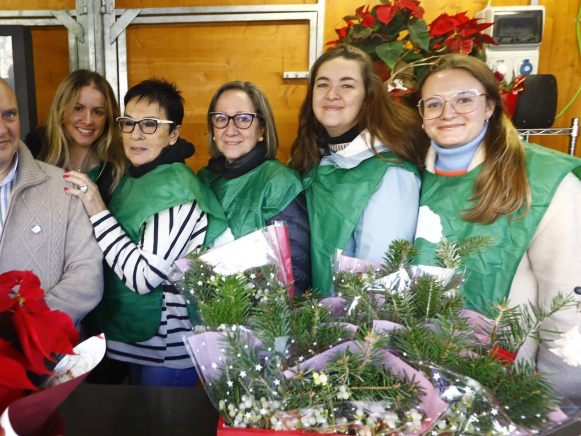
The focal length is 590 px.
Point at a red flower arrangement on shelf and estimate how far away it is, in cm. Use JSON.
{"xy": [409, 39], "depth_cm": 166.7}
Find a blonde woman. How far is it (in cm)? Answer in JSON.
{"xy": [511, 210], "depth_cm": 108.0}
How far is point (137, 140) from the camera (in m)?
1.34
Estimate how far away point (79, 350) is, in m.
0.61
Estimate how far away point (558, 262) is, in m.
1.05
